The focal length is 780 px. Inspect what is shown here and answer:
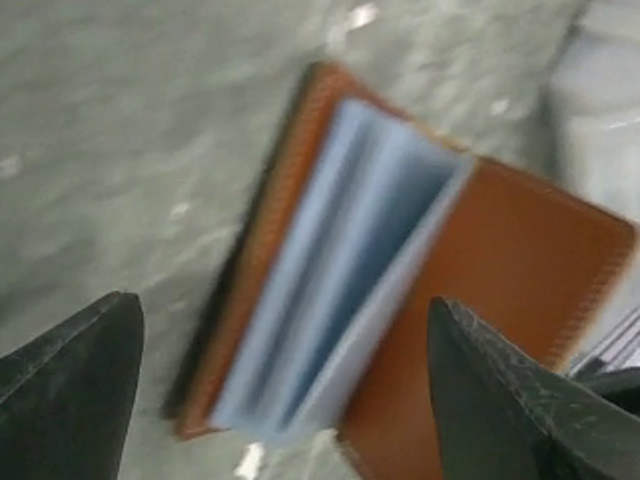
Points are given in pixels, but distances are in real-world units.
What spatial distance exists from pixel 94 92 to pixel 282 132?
2.38 inches

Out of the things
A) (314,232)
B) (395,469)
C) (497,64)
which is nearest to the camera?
(314,232)

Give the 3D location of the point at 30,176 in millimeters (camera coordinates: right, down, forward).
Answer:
(-53, -12, 141)

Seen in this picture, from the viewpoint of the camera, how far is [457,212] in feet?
0.749

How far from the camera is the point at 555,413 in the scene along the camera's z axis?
0.094 metres

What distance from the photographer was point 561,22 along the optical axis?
0.318m

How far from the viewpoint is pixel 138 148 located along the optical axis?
0.525 feet

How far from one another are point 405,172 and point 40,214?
0.329 ft

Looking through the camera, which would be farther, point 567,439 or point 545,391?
point 545,391

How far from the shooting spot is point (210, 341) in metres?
0.203

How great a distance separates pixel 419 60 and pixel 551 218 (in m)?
0.063

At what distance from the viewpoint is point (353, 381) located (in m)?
0.232

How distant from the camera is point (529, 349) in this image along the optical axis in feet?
0.706

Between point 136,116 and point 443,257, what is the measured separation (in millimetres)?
107

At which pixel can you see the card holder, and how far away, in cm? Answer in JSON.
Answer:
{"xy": [515, 283], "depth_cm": 21.9}

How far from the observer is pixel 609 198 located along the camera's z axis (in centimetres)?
33.7

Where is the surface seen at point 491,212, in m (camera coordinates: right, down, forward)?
(0.049, -0.008, 0.225)

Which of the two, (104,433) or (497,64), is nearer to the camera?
(104,433)
